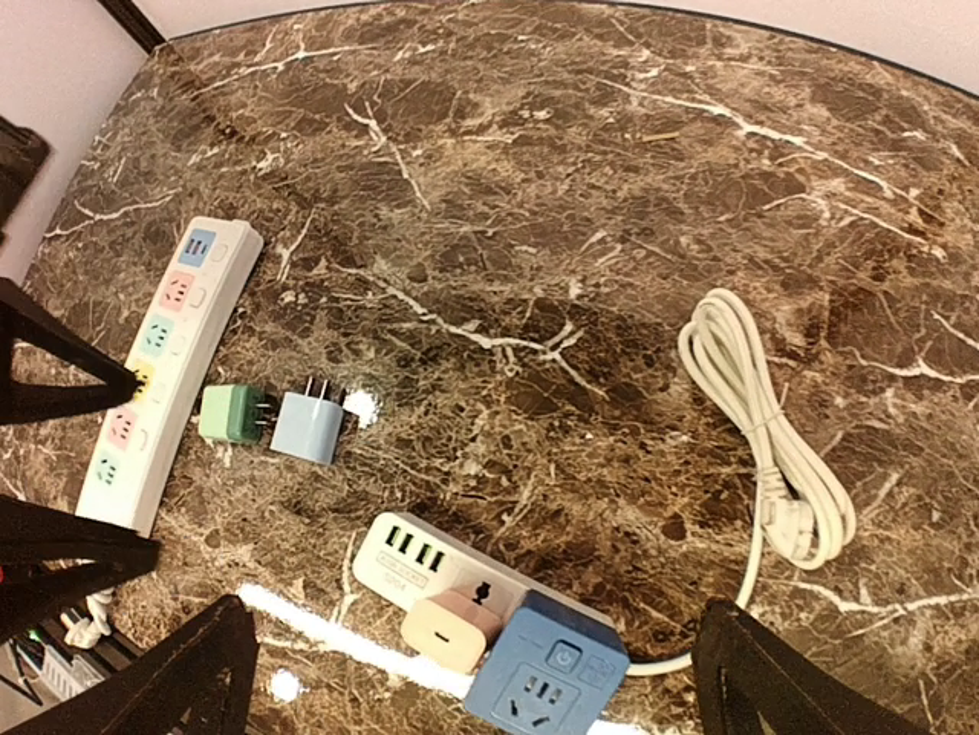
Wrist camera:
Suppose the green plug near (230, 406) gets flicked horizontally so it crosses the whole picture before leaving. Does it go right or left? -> Right.
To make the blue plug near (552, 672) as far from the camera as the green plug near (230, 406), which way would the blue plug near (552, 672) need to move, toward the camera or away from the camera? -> Away from the camera.
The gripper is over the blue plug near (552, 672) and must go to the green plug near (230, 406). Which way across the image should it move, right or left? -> Left.
